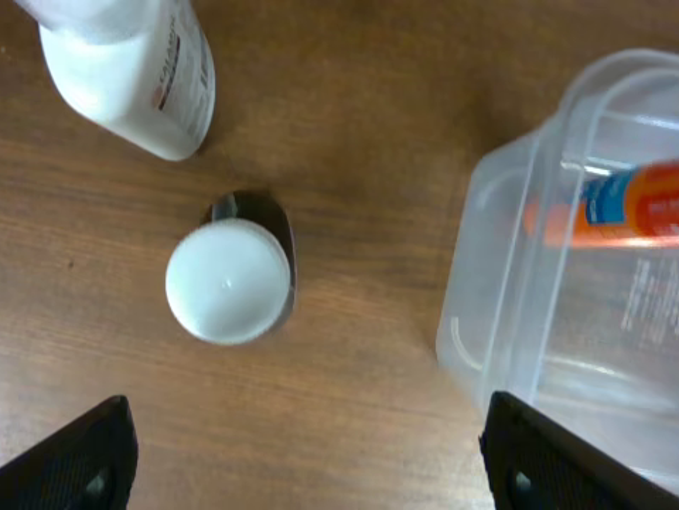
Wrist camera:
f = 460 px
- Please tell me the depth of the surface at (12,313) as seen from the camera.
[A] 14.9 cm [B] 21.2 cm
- [B]
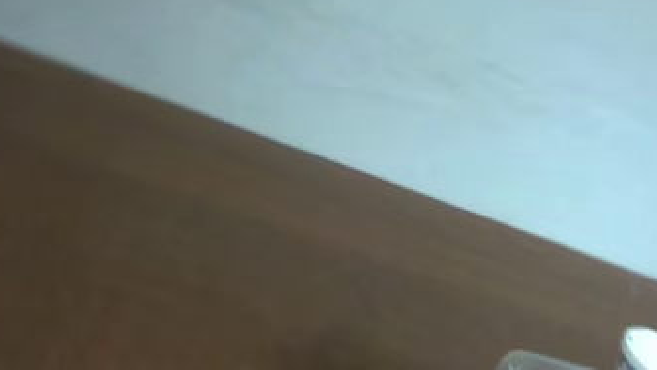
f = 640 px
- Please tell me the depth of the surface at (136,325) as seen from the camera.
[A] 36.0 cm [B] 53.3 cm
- [A]
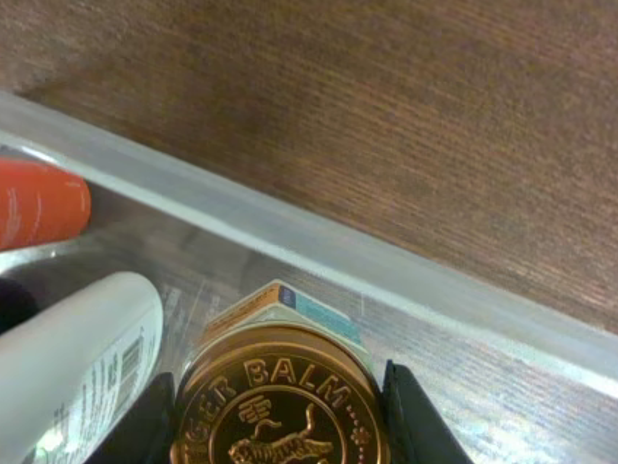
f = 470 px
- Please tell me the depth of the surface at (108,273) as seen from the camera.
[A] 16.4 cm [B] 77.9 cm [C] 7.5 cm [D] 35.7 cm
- [A]
